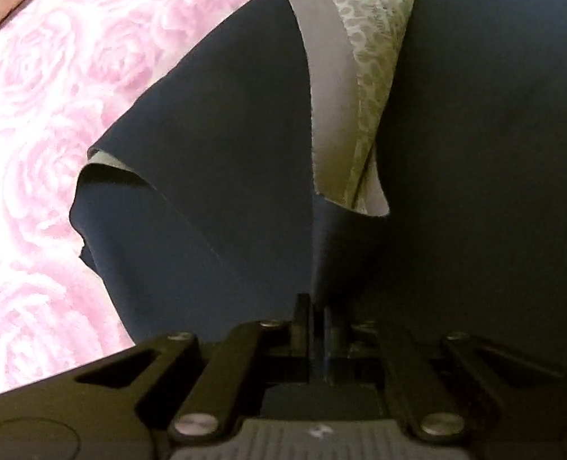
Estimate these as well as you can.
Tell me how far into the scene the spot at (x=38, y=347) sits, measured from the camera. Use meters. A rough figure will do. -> Maybe 0.23 m.
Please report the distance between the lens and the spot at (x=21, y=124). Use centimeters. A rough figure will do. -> Depth: 30 cm.
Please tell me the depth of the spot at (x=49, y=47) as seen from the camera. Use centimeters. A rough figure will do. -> 32 cm from the camera.
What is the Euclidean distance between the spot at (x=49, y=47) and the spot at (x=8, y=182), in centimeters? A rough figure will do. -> About 13 cm apart.
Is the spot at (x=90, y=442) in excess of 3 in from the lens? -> no
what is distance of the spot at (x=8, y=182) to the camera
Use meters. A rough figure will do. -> Close to 0.28 m.
